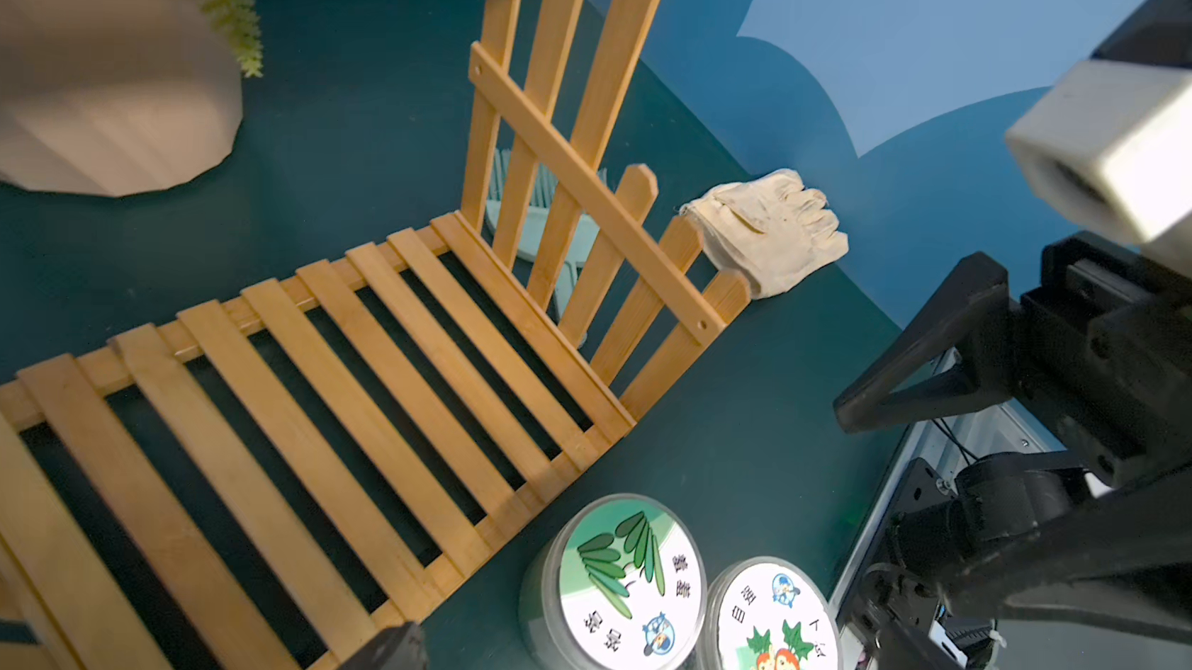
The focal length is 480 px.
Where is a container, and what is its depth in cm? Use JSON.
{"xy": [613, 585], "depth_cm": 22.6}
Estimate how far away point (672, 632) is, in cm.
22.7
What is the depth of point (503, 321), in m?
0.357
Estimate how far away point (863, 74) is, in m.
0.518
